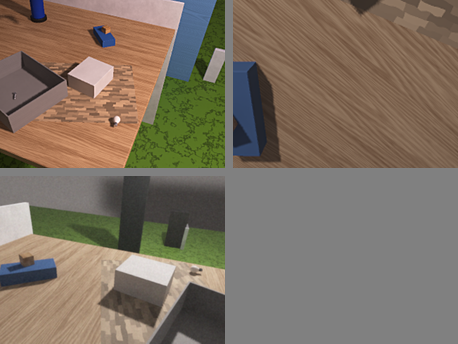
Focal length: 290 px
> The surface at column 381, row 112 from the surface at column 297, row 147, distance?
About 159 mm.
> camera to the box at pixel column 240, row 100 distance pls
About 428 mm.
> Give me the range from the camera to the surface at column 274, row 159.
About 521 mm.
> the surface at column 324, row 18 further than 900 mm from cam
(Y/N)
N.
> What is the distance between the camera and the surface at column 381, row 112?
About 469 mm.
> does the surface at column 239, row 67 sit closer to the lens than the surface at column 297, row 147 does
(Y/N)
Y.
> Depth reading at the surface at column 358, row 100?
About 461 mm.
> From the camera, how far is the surface at column 305, row 131?
About 492 mm.
